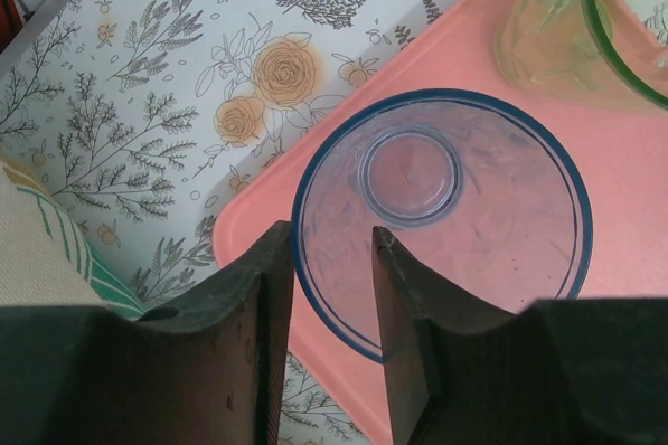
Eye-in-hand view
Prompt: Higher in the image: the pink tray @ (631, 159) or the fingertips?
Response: The pink tray @ (631, 159)

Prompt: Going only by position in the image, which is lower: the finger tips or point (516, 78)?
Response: The finger tips

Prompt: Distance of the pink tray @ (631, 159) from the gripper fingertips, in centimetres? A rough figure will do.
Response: Roughly 20 centimetres

